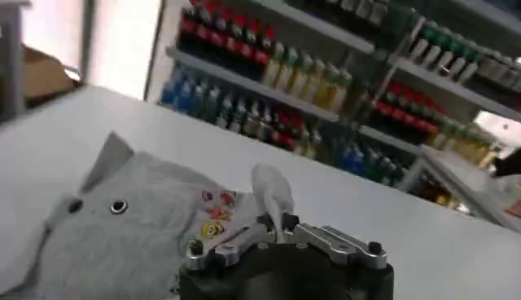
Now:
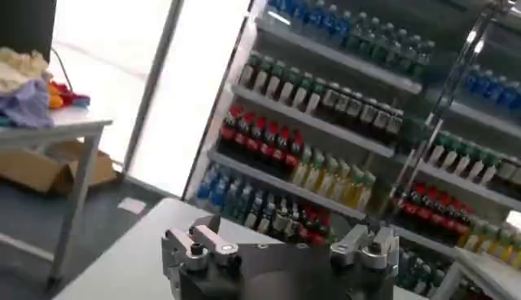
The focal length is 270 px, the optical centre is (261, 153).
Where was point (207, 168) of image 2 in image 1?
[172, 71]
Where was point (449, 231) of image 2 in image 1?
[419, 131]
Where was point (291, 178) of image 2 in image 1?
[261, 78]
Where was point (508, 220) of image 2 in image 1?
[476, 119]
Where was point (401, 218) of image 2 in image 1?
[373, 119]
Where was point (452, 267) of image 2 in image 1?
[415, 163]
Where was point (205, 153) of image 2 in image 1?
[163, 50]
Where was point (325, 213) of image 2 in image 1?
[297, 116]
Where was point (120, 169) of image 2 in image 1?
[77, 76]
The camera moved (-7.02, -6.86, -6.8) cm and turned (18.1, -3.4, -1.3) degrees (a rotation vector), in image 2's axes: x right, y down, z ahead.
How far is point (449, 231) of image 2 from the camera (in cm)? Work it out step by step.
Same point in image 1: (419, 131)
Lens distortion: small
Corrected for the turn = (419, 131) rotated by (-18.1, 3.4, 1.3) degrees = (446, 222)
Shift in y = 222 - 231 = -9 px, too small to triangulate
Depth by eye: about 141.2 cm
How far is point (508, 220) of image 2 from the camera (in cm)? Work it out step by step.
Same point in image 1: (476, 119)
Lens distortion: small
Corrected for the turn = (476, 119) rotated by (-18.1, 3.4, 1.3) degrees = (507, 211)
Shift in y = 211 - 220 = -9 px, too small to triangulate
Depth by eye: about 171.0 cm
